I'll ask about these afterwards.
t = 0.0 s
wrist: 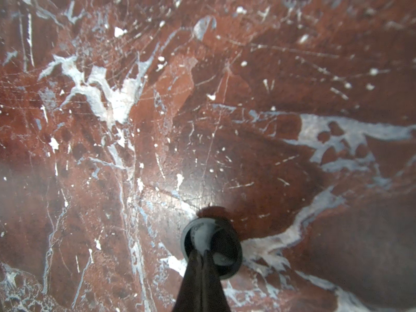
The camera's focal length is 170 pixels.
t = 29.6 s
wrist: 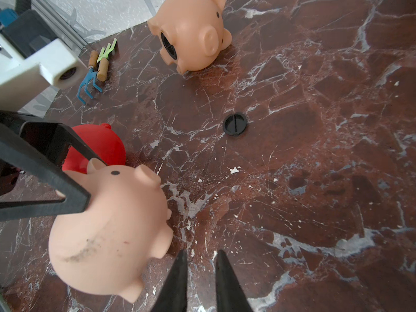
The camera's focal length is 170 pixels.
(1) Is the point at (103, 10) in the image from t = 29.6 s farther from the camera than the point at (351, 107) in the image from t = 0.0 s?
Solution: Yes.
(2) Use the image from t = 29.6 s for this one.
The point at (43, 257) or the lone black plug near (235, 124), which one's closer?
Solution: The lone black plug near (235, 124).
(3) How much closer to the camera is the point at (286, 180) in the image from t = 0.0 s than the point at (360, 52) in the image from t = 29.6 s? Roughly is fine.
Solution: 14 centimeters.
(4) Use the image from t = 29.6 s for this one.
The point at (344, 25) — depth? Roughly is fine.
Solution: Around 25 centimeters.
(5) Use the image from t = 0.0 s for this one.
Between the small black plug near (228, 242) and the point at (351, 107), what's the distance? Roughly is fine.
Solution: Around 9 centimeters.
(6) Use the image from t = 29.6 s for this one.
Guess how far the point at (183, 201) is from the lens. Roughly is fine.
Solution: Around 25 centimeters.
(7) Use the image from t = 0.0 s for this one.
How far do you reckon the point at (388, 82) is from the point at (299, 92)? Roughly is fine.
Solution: Around 3 centimeters.
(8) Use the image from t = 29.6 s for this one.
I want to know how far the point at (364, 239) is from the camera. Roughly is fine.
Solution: Around 16 centimeters.
